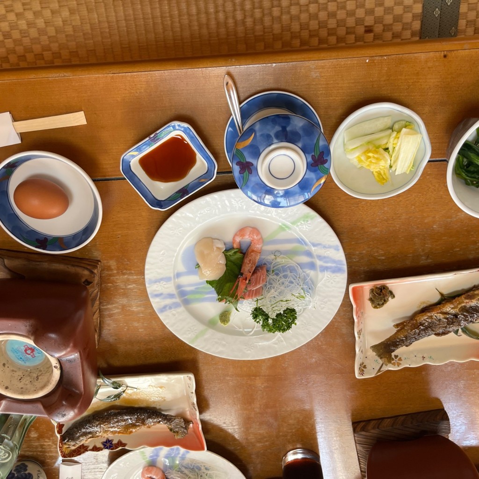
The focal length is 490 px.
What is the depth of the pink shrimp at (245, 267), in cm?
59.9
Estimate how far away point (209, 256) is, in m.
0.60
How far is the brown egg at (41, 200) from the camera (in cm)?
54.8
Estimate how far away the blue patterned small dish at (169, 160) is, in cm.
57.1
